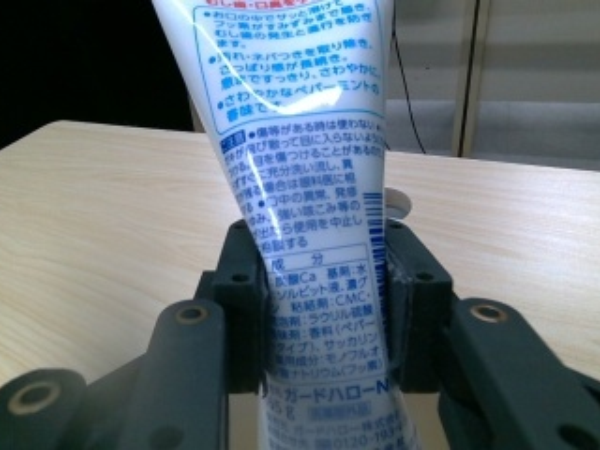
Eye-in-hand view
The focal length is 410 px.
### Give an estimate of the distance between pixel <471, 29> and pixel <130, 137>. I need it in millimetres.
1040 millimetres.

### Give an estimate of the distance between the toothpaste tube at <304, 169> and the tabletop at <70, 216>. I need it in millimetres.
391 millimetres.

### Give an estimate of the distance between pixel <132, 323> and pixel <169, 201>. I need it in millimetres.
147 millimetres.

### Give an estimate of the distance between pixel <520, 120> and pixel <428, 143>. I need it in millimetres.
281 millimetres.

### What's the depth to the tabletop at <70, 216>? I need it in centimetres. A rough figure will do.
40 centimetres.

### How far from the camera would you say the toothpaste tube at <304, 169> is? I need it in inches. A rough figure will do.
3 inches.

